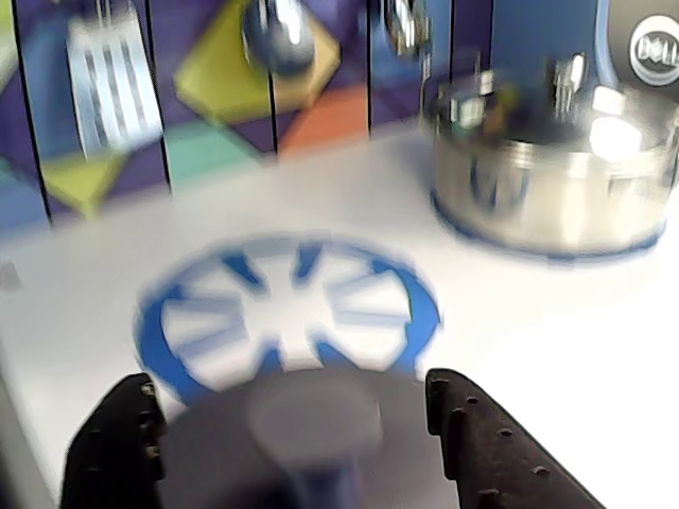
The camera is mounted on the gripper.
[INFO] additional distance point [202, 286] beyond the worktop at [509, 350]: 3.8 cm
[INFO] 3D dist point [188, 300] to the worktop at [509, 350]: 10.7 cm
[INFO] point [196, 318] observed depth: 22.3 cm
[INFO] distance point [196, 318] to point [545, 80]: 17.5 cm
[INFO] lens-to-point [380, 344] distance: 20.6 cm
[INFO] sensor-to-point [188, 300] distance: 23.2 cm
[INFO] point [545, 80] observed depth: 29.1 cm
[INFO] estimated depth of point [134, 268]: 25.5 cm
